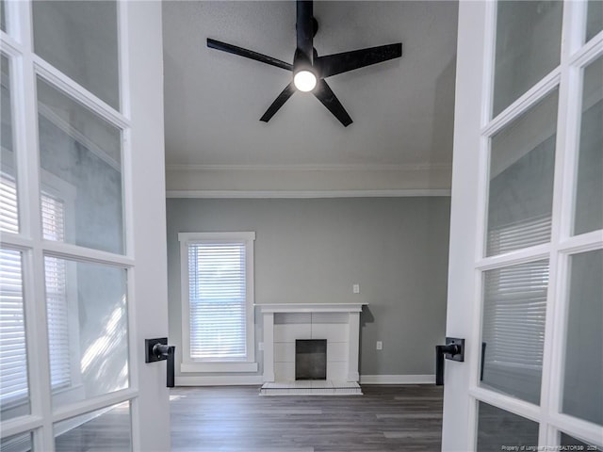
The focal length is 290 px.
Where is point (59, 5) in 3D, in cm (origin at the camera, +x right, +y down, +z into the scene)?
(-56, -51, 66)

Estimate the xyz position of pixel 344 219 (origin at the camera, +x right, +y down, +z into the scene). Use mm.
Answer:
(574, -82, 3848)

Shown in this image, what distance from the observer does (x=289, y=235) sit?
3.84 meters

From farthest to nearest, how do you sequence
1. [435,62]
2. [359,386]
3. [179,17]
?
[359,386], [435,62], [179,17]

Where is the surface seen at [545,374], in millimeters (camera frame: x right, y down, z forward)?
(526, 319, 618)

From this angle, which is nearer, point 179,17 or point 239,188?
point 179,17

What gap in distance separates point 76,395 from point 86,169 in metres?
0.55

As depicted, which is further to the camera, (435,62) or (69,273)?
(435,62)

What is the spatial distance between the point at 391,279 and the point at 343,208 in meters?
1.14

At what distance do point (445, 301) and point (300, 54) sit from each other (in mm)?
3473

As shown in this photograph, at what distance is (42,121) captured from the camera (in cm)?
62

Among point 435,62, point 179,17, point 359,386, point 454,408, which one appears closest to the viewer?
point 454,408

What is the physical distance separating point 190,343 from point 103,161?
11.7 ft

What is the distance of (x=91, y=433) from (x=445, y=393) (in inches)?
41.1

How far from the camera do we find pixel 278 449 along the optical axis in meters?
2.38

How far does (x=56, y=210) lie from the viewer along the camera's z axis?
2.10 feet

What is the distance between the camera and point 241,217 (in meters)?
3.84

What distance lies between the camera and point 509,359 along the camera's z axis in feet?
2.43

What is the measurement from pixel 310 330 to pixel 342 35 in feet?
10.6

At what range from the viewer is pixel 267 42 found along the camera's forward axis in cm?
202

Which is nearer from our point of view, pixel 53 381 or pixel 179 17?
pixel 53 381

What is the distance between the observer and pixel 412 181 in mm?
3818

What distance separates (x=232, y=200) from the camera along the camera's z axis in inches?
151
